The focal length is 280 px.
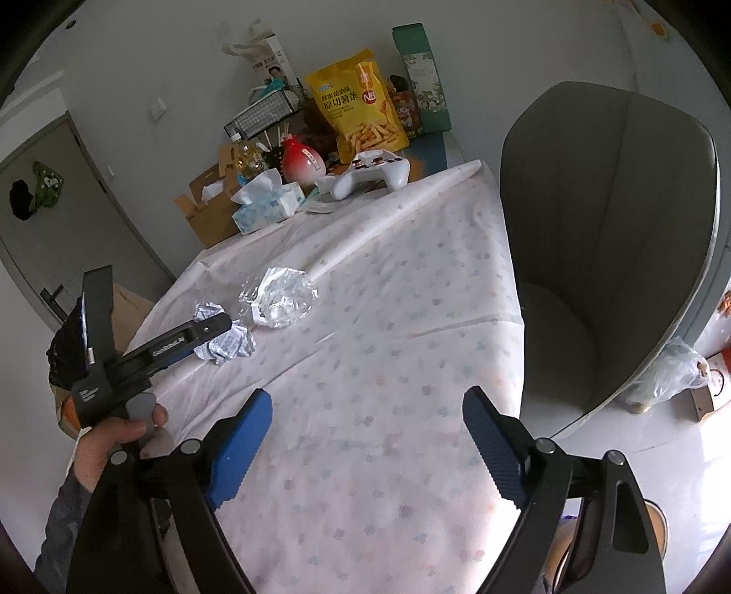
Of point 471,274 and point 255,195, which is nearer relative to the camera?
point 471,274

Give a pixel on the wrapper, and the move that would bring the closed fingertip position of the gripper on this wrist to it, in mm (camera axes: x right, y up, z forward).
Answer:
(281, 299), offset (-93, 51, 169)

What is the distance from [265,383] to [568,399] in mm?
471

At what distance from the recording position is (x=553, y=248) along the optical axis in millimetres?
474

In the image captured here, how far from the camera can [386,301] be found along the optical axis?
0.887 ft

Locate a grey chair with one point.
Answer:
(608, 238)

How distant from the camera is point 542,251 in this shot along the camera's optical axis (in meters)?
0.509

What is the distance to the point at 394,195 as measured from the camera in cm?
36.1

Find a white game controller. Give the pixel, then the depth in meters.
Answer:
(373, 174), 0.443 meters

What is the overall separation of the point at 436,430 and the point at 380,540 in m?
0.083

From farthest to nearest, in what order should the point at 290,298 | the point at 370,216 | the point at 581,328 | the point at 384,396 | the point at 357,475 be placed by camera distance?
the point at 581,328
the point at 370,216
the point at 290,298
the point at 384,396
the point at 357,475

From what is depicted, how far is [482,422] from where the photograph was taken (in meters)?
0.091

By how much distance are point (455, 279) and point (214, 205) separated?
57.9 cm

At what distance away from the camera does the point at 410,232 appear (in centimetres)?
33.8

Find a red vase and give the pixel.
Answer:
(303, 160)

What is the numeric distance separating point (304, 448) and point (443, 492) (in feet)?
0.354

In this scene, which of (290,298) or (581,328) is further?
(581,328)

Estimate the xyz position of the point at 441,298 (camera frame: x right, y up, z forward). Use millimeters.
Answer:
(68, 14, 249)

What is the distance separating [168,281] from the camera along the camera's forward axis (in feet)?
5.335

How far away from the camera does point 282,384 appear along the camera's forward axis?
0.805 ft

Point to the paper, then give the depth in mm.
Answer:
(224, 343), 276 mm

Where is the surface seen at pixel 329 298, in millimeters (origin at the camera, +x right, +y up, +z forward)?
(-40, 16, 305)
